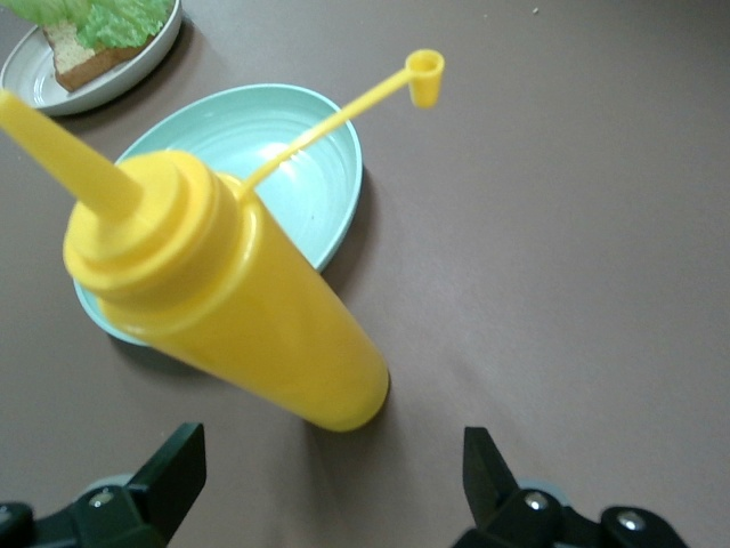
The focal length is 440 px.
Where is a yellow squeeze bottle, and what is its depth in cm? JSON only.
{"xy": [188, 265], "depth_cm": 9.1}
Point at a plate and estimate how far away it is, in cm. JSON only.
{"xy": [26, 74], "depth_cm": 45.2}
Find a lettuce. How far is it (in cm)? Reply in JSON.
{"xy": [112, 23], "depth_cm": 40.6}
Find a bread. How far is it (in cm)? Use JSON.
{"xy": [76, 63], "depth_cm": 41.6}
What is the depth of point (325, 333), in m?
0.143
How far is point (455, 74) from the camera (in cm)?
30.9
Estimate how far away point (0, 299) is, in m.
0.320
